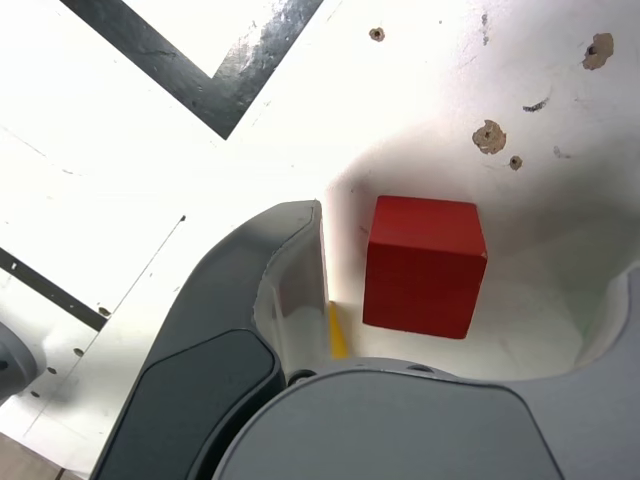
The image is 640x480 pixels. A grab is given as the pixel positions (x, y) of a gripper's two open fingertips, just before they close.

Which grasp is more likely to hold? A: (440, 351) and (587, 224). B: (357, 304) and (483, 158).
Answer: B

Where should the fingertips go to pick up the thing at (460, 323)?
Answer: [[348, 239], [497, 257]]

